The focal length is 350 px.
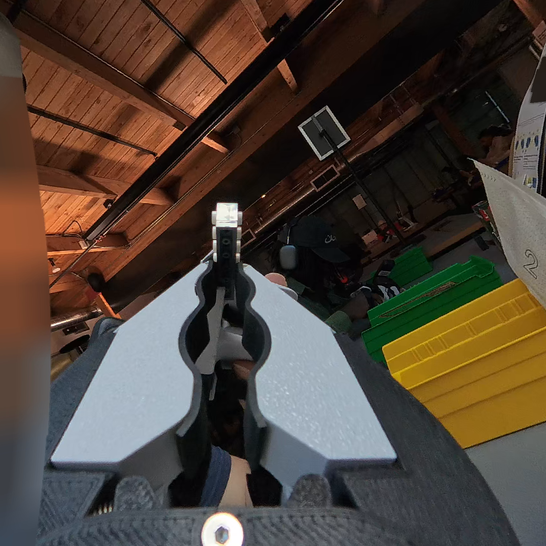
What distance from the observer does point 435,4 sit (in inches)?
182.55

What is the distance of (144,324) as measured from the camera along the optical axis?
9.3cm

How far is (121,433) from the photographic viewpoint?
2.49 inches

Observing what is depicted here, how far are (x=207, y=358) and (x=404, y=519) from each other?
123 millimetres

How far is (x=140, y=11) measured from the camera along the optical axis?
2774 mm

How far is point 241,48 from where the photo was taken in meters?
3.960

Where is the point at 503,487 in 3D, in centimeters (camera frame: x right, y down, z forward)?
(22.8, 22.1, 37.3)

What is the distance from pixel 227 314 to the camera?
0.190 m

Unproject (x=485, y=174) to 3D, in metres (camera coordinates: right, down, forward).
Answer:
(0.286, -0.130, 0.539)

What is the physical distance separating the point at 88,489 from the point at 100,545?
1.2 cm

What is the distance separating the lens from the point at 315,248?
1335mm

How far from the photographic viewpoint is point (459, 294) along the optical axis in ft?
2.434

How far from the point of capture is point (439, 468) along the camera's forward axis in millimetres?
65

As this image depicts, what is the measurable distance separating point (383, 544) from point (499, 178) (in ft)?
1.839

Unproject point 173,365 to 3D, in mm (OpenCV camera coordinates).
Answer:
(-25, 23, 80)

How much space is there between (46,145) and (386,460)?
4089 mm

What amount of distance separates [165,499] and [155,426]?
33 mm

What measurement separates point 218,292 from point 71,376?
0.241 ft
